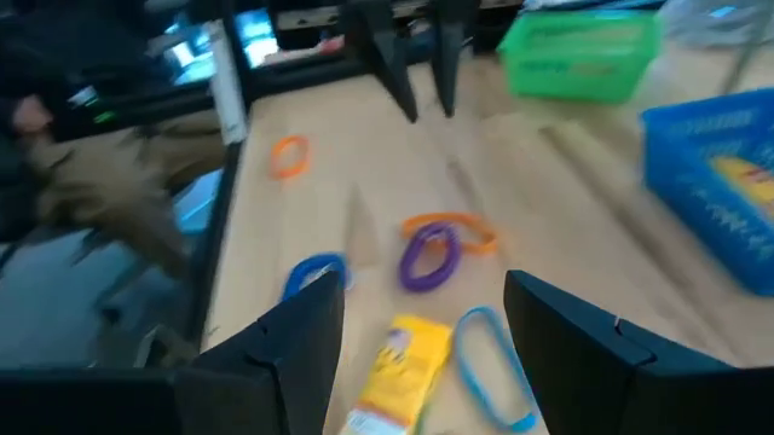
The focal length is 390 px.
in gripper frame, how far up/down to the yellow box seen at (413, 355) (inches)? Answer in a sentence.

The gripper's vertical error to the yellow box seen at (413, 355), expressed in its own frame, is 4 in down.

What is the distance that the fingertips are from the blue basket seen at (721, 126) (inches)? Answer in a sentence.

The blue basket seen at (721, 126) lies roughly 13 in from the fingertips.

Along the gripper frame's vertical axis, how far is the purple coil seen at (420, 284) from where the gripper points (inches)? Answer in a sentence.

The TCP, moving up or down in the end effector's frame to center on the purple coil seen at (420, 284), needs to go 3 in down.

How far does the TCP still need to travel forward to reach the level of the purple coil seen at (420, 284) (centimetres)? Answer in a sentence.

To be level with the purple coil seen at (420, 284), the gripper must still advance 15 cm.

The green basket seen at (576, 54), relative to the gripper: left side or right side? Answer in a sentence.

Relative to my fingers, the green basket seen at (576, 54) is on my right.

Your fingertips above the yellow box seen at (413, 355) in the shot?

Yes.

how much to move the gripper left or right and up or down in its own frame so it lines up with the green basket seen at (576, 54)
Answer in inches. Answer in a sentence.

Aligning the claw with the green basket seen at (576, 54) in the tool frame takes 7 in to the right and 3 in up.

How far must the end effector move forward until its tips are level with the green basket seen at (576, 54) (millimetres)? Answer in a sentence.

Projected onto the approach axis, the distance from the fingertips to the green basket seen at (576, 54) comes to 336 mm.

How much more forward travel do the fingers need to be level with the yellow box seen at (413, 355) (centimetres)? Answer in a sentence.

Along the gripper's pointing direction, the yellow box seen at (413, 355) lies ahead of the fingertips by 9 cm.

